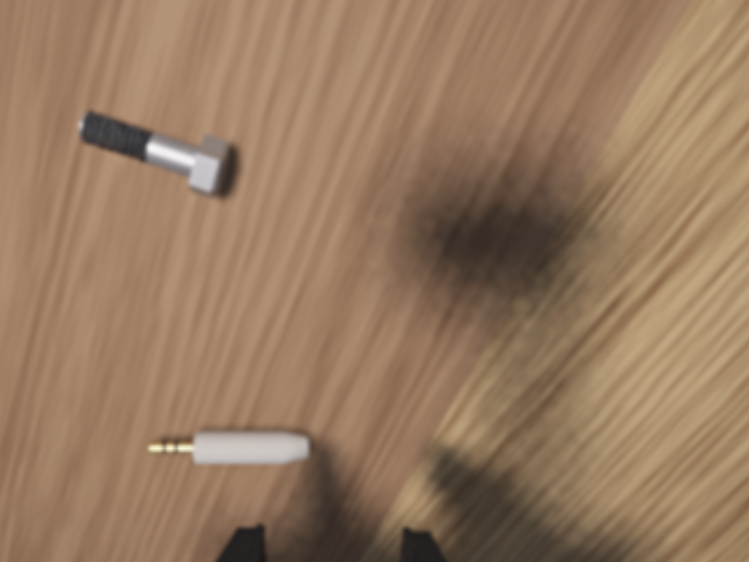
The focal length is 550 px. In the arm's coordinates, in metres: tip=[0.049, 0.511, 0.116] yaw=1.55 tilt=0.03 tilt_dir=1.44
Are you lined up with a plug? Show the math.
Plug: pixel (237, 446)
Where the gripper would land: (331, 395)
Offset right in the picture ≈ -0.027 m
Offset up in the picture ≈ -0.013 m
Picture right, in the arm's axes = (cos(yaw), sin(yaw)) = (cos(1.55), sin(1.55)) = (0.021, 1.000)
Picture up, in the arm's axes = (-sin(yaw), cos(yaw)) = (-1.000, 0.021)
Move = offset right × picture right + offset up × picture up = -0.027 × (0.021, 1.000) + (-0.013) × (-1.000, 0.021) = (0.012, -0.027) m
Target = tip + move = (0.049, 0.511) + (0.012, -0.027) = (0.061, 0.484) m
Length of the move = √(0.012² + (-0.027)²) = 0.030 m
Lined up (within 0.02 m)? 0.030 ≥ 0.02, so no
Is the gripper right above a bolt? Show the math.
Bolt: pixel (160, 151)
Where the gripper would land: (331, 395)
Offset right in the picture ≈ -0.039 m
Offset up in the picture ≈ 0.071 m
Picture right, in the arm's axes = (cos(yaw), sin(yaw)) = (cos(1.55), sin(1.55)) = (0.021, 1.000)
Picture up, in the arm's axes = (-sin(yaw), cos(yaw)) = (-1.000, 0.021)
Move = offset right × picture right + offset up × picture up = -0.039 × (0.021, 1.000) + 0.071 × (-1.000, 0.021) = (-0.072, -0.038) m
Target = tip + move = (0.049, 0.511) + (-0.072, -0.038) = (-0.023, 0.473) m
Length of the move = √((-0.072)² + (-0.038)²) = 0.081 m
Lined up (within 0.02 m)? 0.081 ≥ 0.02, so no
